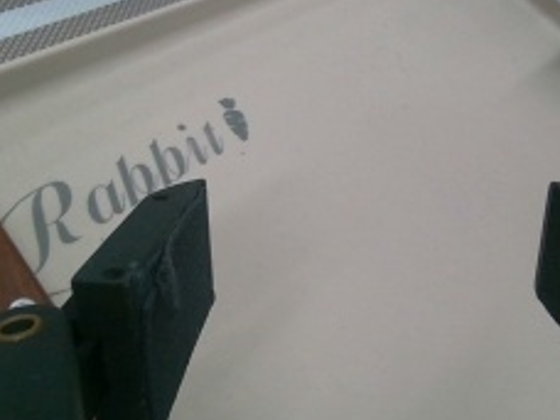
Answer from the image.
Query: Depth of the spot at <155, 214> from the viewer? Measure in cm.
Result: around 9.0 cm
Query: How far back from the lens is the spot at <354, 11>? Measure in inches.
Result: around 10.6 in
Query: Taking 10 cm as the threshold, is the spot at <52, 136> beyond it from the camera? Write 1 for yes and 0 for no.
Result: 1
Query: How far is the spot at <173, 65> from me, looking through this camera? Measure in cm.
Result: around 20.9 cm
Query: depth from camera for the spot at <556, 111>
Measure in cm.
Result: around 28.4 cm
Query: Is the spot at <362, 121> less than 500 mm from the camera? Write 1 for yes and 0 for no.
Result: 1
